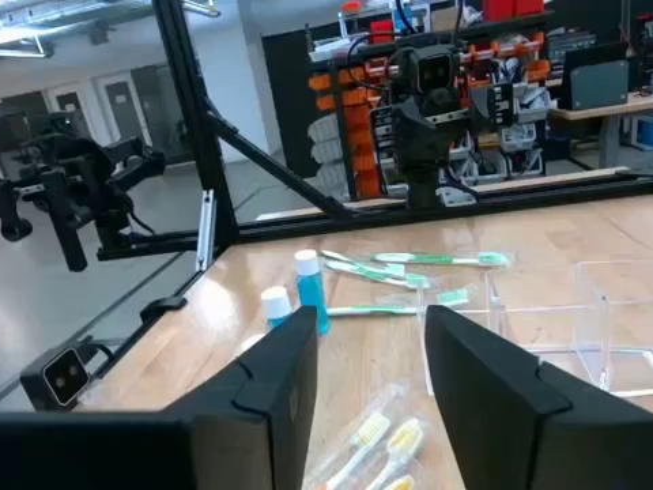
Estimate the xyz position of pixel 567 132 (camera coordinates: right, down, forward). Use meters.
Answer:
(1.251, -0.581, 2.245)

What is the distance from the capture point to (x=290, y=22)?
190.27 inches

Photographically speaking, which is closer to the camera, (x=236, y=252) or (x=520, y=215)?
(x=520, y=215)

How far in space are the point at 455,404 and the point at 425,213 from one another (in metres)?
0.664

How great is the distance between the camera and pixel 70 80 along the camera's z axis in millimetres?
4888

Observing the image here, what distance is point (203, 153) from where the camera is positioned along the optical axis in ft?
2.465

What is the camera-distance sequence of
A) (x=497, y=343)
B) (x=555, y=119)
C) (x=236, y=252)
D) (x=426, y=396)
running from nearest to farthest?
(x=497, y=343) → (x=426, y=396) → (x=236, y=252) → (x=555, y=119)

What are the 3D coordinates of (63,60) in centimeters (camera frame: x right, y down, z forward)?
(-292.0, -204.5, 483.9)

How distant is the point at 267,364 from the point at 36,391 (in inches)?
17.20

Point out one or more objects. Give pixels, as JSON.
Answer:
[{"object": "clear plastic holder", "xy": [599, 320]}]

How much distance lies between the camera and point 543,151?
2265mm

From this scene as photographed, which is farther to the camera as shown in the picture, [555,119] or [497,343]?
[555,119]

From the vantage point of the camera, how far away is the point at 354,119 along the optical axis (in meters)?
2.774

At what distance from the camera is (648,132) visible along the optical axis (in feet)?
10.532

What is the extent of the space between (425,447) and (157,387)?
0.267 metres

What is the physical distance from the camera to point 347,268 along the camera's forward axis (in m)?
0.603

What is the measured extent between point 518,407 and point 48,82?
6.028 metres

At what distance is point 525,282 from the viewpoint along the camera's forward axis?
1.588 ft
